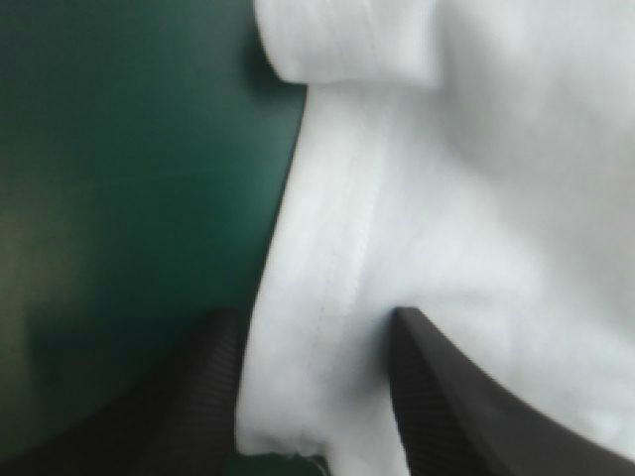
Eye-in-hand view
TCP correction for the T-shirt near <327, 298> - 0.1 inches to the right, then 0.5 inches up
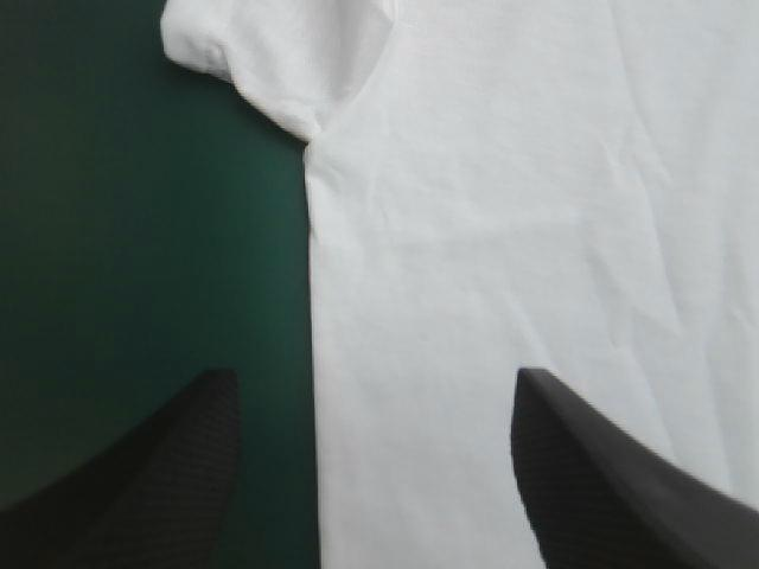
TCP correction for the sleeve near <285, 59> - 1.3 inches to the left, then 2.5 inches up
